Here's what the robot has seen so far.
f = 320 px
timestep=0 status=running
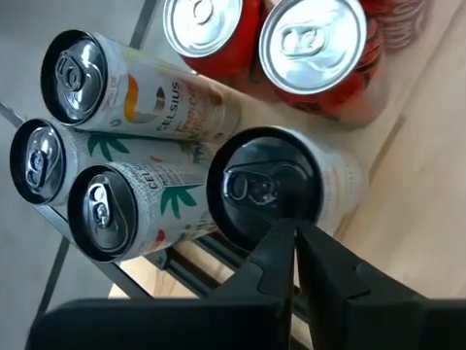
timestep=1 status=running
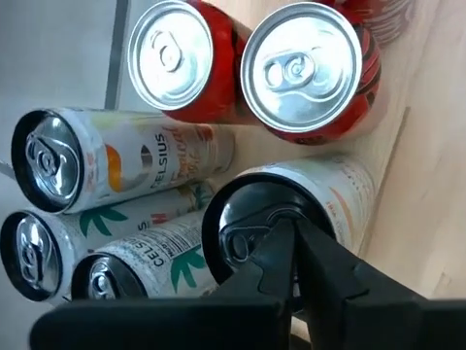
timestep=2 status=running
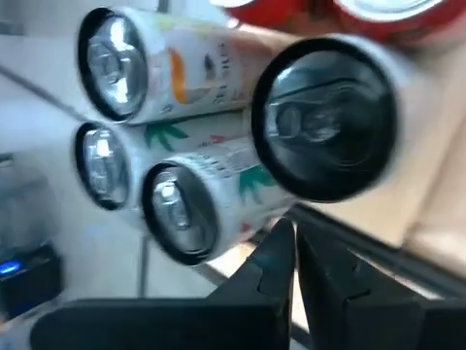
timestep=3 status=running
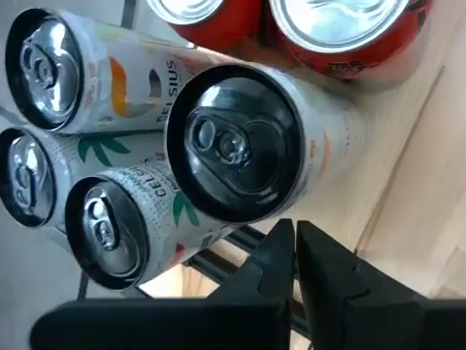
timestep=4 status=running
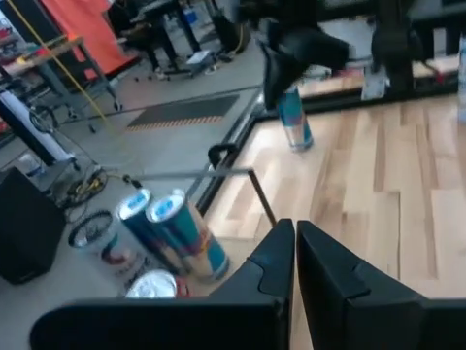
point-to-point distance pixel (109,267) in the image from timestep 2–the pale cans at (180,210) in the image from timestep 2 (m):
2.6
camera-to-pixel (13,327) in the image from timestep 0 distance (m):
2.2
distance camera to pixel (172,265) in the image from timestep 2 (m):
2.0
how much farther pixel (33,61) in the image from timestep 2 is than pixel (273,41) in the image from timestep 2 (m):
2.1
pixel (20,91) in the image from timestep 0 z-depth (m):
2.0
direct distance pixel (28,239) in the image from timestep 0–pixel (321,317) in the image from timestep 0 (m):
2.4
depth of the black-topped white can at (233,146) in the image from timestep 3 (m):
0.1
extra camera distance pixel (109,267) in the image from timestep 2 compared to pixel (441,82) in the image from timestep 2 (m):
2.3
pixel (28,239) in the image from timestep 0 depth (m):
2.0
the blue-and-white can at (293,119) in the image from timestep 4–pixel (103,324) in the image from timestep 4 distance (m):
0.6
